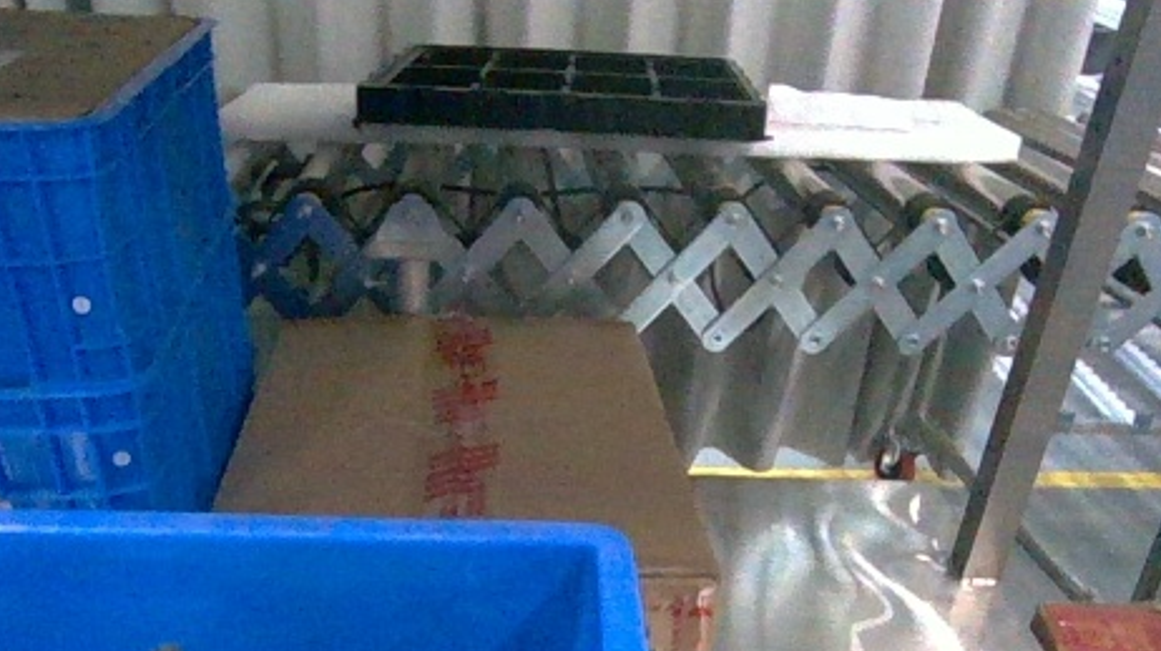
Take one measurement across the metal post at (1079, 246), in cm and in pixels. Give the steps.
Physical size ≈ 5.2 cm
Edges: (1051, 237), (1112, 258)
Size in pixels = √((1112 - 1051)² + (258 - 237)²) = 65 px
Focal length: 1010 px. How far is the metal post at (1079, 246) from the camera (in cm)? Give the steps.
Depth = focal length × physical size / size in pixels = 1010 × 5.2 / 65 = 80.8 cm
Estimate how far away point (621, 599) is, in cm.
41.9
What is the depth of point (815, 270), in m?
1.111
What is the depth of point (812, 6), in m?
1.511
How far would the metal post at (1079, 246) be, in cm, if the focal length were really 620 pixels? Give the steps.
Depth = focal length × physical size / size in pixels = 620 × 5.2 / 65 = 49.6 cm
